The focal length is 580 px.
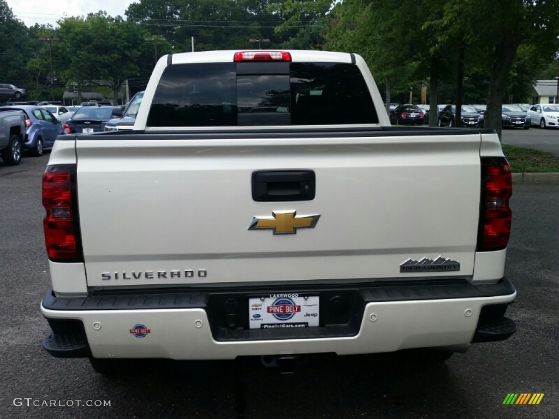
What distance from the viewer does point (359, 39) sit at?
15.0 m

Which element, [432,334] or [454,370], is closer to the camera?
[432,334]

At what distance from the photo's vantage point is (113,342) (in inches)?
111

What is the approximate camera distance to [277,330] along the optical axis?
2943 mm

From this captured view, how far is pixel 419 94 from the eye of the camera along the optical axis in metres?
65.8

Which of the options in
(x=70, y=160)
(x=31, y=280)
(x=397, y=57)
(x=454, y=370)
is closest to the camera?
(x=70, y=160)

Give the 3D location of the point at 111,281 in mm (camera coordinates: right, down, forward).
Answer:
(-829, 356, 2859)

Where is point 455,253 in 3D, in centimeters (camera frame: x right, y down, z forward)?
(90, 22, 296)

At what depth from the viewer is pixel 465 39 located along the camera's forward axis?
12.0 m

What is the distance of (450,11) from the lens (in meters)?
10.4

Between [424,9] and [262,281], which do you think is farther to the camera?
[424,9]

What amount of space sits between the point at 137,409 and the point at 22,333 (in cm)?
166

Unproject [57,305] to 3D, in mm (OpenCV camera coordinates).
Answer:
(-1080, 469, 2826)

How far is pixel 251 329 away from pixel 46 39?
65911mm

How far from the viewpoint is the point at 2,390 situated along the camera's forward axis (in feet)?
11.9

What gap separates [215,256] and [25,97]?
7241 centimetres

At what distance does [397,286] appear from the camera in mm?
2975

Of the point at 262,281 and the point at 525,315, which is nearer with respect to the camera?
the point at 262,281

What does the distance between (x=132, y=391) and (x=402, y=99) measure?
7015cm

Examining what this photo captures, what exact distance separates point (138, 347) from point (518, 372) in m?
2.54

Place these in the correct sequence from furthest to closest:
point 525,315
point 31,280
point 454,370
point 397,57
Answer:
point 397,57 > point 31,280 > point 525,315 > point 454,370

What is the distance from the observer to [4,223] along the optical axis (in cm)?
853

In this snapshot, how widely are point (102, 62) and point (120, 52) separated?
8.89 ft
